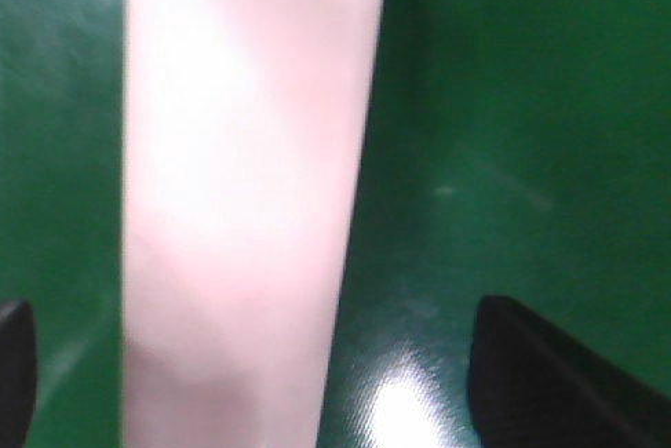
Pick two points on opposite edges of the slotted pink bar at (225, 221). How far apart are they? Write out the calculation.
Physical size ≈ 4.0 cm
Endpoints: (123, 217), (347, 227)
Apparent size = √((347 − 123)² + (227 − 217)²) = 224 px
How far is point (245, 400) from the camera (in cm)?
12.6
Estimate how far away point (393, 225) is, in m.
0.172
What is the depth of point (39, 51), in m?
0.164
